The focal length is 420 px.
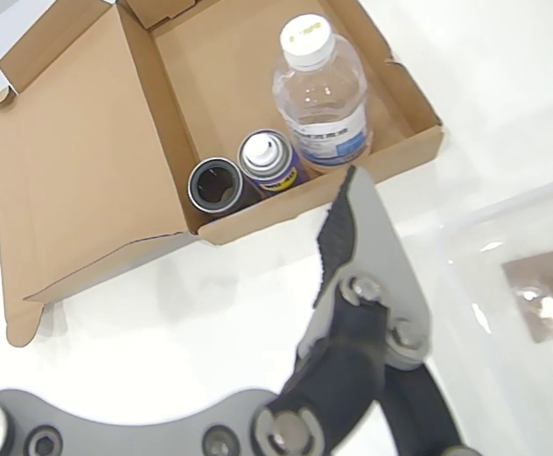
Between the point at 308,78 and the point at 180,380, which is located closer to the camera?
the point at 308,78

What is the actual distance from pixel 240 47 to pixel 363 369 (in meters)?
0.452

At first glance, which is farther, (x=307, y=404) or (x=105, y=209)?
(x=105, y=209)

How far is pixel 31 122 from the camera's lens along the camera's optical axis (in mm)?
485

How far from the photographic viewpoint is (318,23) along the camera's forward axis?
0.254 metres

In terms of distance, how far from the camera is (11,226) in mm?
471

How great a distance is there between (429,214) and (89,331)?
1.172 ft

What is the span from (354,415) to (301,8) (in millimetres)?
469

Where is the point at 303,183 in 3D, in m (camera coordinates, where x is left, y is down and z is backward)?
(-0.023, -0.039, -0.391)

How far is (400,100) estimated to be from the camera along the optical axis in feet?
1.312

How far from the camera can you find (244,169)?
1.115 feet

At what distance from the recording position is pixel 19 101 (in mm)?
500

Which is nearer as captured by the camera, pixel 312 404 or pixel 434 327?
pixel 312 404

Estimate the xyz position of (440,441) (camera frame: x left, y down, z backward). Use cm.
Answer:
(-2.9, 3.8, -9.3)

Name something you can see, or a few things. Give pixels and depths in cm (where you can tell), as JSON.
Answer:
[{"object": "water bottle", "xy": [321, 97]}, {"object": "spray can", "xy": [269, 159], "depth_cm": 33.2}, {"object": "black cylinder", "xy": [214, 185], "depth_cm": 37.8}]

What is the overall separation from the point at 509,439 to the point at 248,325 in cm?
20.4

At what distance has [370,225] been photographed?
0.114 m

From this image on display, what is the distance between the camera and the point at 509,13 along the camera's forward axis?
419 mm
